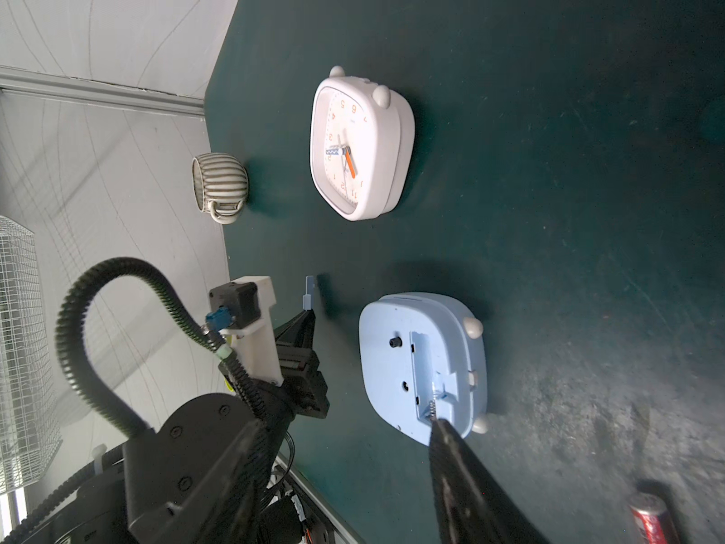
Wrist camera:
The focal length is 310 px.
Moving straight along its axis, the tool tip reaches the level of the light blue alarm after 92 millimetres.
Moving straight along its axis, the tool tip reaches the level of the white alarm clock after 165 millimetres.
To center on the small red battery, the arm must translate right.
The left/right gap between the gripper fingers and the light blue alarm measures 54 millimetres to the right.
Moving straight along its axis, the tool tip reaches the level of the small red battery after 12 millimetres.
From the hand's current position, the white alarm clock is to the right.
